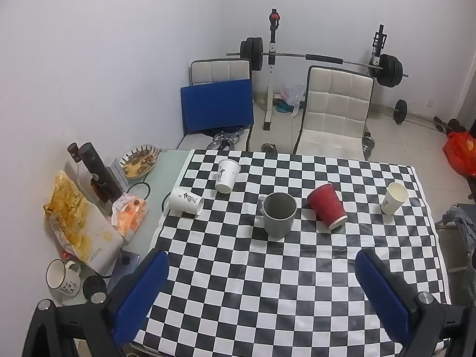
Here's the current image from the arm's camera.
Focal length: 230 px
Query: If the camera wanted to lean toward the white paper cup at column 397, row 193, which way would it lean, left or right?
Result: right
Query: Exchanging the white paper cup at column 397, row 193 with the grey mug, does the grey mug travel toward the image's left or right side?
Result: right
